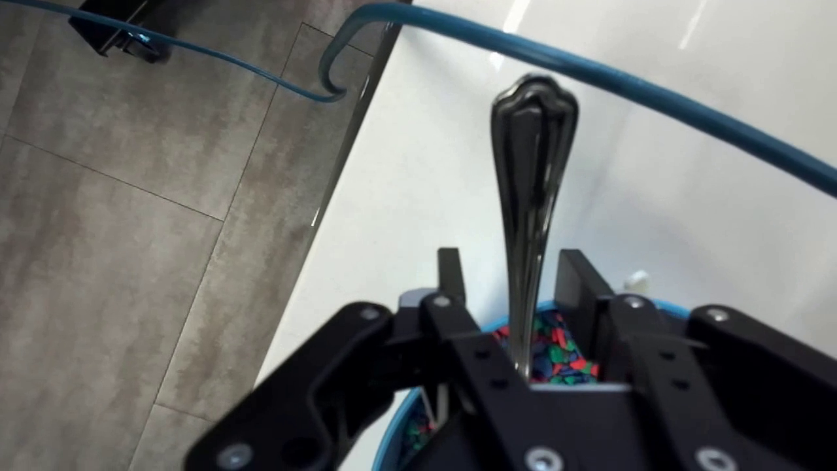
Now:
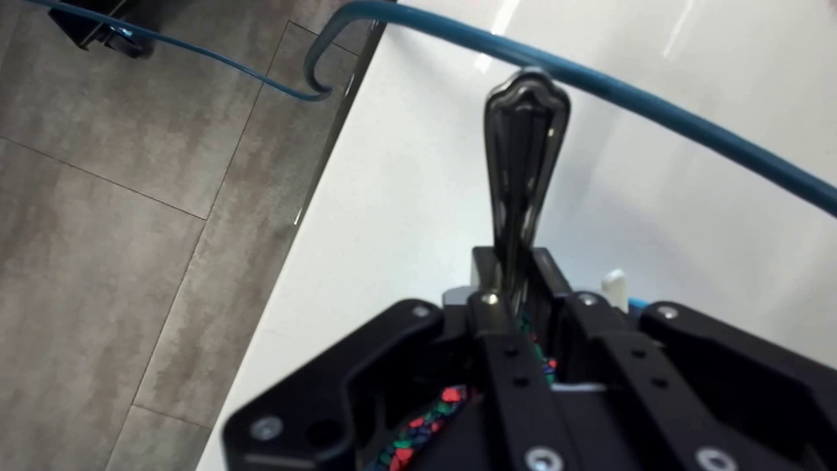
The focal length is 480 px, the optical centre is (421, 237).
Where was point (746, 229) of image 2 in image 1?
[771, 227]
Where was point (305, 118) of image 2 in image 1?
[319, 119]
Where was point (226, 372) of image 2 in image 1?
[245, 371]
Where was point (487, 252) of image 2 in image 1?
moved
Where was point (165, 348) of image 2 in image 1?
[185, 348]
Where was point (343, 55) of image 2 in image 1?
[357, 55]
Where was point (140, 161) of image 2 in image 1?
[158, 164]
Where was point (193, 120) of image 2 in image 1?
[209, 123]
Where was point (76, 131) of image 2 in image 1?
[96, 136]
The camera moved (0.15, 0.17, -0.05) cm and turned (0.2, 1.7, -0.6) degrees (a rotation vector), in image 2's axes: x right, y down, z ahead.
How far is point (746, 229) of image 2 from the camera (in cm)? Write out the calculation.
Match in image 1: (771, 227)
Lens distortion: small
Corrected for the turn = (771, 227) rotated by (-0.2, -1.7, 0.6) degrees = (750, 232)
Disparity in x = 750 - 746 = 4 px, too small to triangulate
Depth by eye ≈ 25.4 cm
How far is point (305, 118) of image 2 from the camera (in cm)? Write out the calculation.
Match in image 1: (319, 119)
Lens distortion: small
Corrected for the turn = (319, 119) rotated by (-0.2, -1.7, 0.6) degrees = (305, 119)
Disparity in y = 119 - 118 = 1 px, too small to triangulate
Depth by eye ≈ 104.3 cm
